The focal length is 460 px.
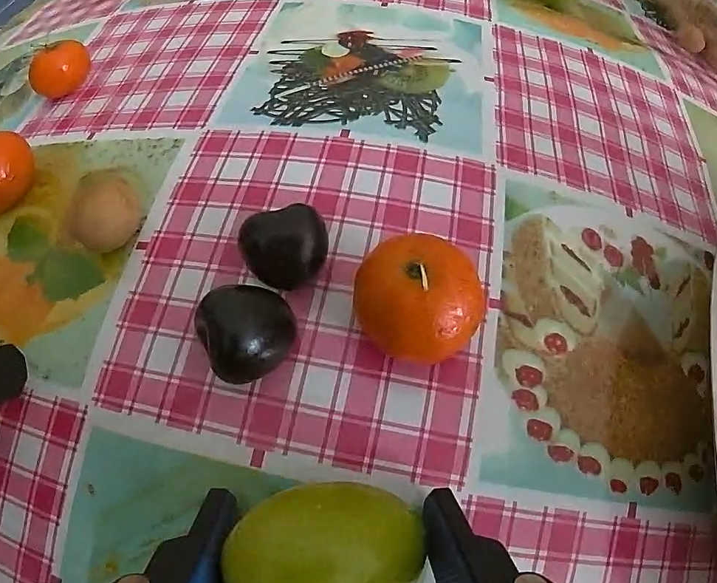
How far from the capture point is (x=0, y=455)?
11.5cm

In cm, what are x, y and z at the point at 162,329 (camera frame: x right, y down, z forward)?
(-6.3, 1.1, 13.7)

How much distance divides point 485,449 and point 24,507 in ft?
0.497

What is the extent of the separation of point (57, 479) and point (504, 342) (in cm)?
15.1

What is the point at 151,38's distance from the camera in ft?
0.720

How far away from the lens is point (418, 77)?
0.196 metres

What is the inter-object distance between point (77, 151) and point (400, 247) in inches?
6.41

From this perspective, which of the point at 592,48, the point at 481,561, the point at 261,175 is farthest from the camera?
the point at 592,48

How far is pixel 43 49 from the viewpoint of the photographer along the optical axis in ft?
0.585

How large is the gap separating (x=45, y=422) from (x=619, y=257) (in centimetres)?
21.6

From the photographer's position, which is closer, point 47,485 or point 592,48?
point 47,485

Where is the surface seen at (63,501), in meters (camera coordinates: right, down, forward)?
(-0.094, 0.062, 0.110)

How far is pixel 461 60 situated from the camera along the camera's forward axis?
203 mm

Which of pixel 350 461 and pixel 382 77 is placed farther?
pixel 382 77

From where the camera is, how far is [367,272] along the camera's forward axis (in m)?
0.121

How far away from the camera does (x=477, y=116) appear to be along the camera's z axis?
0.604 feet

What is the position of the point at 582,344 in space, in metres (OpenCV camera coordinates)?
(0.075, 0.015, 0.138)

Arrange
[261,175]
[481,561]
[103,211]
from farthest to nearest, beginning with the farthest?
[261,175] → [103,211] → [481,561]

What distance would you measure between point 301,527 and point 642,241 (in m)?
0.164

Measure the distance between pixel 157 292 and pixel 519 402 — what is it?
0.123 meters

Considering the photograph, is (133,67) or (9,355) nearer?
(9,355)

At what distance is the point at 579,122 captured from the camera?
18.8 cm

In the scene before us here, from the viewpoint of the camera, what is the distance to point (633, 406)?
0.423 ft
